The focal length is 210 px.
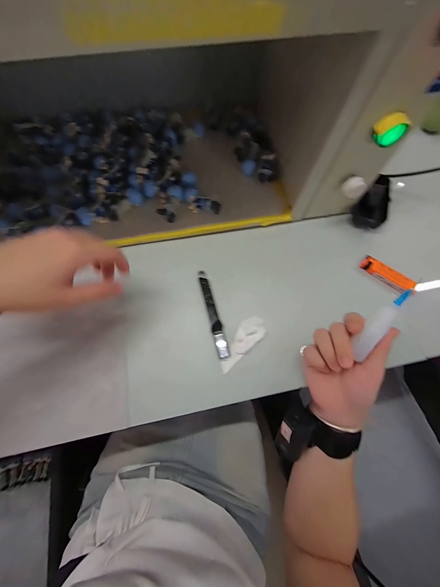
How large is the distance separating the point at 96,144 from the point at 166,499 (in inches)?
23.79

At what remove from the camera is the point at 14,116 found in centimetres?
35.5

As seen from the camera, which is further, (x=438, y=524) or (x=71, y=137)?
(x=438, y=524)

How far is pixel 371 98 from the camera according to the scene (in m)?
0.208

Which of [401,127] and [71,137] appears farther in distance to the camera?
[71,137]

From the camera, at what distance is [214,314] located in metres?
0.306

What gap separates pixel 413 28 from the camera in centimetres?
16.4

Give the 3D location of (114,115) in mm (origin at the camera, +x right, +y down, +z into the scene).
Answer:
(-208, -350, 419)

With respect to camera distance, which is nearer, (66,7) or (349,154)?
(66,7)

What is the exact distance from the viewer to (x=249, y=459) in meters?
0.392

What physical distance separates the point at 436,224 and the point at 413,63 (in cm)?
49.2

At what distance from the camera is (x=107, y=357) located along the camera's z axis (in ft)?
0.939

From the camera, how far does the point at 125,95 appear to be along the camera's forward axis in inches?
16.00

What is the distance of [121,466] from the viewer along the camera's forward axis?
1.225 feet

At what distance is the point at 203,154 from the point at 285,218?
208 mm

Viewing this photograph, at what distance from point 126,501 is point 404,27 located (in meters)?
0.608

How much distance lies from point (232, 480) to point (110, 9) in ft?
1.871

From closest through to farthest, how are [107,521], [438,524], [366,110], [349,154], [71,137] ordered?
[366,110] → [349,154] → [107,521] → [71,137] → [438,524]

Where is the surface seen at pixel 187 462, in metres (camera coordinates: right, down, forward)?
(-0.058, 0.296, 0.372)

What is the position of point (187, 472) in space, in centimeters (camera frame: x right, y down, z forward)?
(-5.6, 30.4, 36.2)

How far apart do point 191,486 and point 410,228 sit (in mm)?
776

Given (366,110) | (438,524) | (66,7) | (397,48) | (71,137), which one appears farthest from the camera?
(438,524)

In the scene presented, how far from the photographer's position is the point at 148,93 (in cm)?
41.5
